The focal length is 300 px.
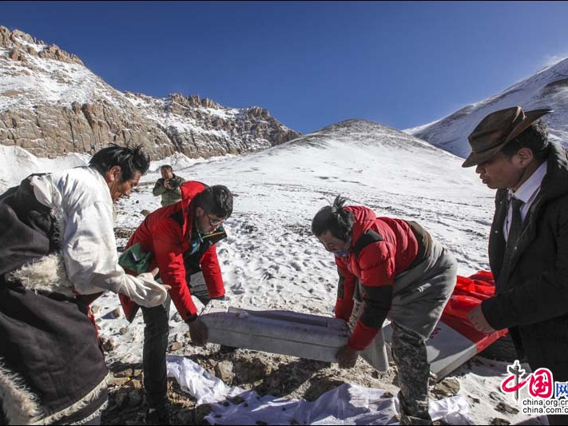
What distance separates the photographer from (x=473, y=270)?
585 centimetres

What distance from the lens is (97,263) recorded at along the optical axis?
1385 millimetres

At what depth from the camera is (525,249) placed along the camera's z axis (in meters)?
1.72

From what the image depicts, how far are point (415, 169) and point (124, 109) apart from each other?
75.6 metres

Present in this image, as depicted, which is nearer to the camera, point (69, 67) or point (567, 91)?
point (69, 67)

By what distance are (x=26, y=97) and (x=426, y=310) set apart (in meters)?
3.60

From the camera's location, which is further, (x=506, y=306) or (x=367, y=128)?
(x=367, y=128)

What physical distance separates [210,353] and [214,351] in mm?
48

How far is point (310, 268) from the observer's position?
5477 millimetres

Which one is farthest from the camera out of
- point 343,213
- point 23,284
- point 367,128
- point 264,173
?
point 367,128

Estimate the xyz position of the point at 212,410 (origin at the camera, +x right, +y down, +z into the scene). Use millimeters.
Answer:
(-580, 1599, 2395)

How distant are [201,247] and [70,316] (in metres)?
1.35

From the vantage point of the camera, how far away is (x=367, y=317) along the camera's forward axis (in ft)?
6.91

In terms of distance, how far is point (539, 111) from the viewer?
1.83m

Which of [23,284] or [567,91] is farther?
[567,91]

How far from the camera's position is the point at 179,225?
2.29 m

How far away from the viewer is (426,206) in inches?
539

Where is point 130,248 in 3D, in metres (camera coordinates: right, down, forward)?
(-1.25, 0.29, 2.39)

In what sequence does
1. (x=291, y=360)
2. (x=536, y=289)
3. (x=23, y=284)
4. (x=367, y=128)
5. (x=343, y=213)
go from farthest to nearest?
1. (x=367, y=128)
2. (x=291, y=360)
3. (x=343, y=213)
4. (x=536, y=289)
5. (x=23, y=284)

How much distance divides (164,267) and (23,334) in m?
0.99

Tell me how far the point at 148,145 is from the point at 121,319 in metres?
2.51

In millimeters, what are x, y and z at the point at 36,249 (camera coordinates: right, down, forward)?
(-1132, 168, 1320)

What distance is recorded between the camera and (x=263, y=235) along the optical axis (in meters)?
7.46
